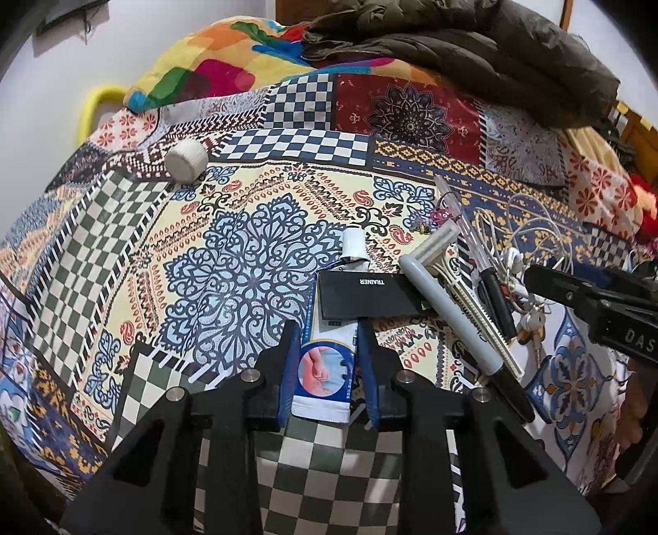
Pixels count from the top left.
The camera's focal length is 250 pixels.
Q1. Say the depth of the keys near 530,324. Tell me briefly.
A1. About 12.1 cm.

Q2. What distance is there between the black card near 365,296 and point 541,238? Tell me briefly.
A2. About 18.7 cm.

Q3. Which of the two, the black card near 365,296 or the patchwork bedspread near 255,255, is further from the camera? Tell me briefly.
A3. Probably the patchwork bedspread.

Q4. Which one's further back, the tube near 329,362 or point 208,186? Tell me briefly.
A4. Point 208,186 sits farther back.

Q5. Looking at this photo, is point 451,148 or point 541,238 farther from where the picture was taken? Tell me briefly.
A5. Point 451,148, it's more distant.

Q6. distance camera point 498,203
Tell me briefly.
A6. Roughly 18.8 cm.

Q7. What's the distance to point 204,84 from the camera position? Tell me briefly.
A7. Around 32.1 cm.

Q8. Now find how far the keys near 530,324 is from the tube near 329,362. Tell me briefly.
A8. Best guess: 13.0 cm.

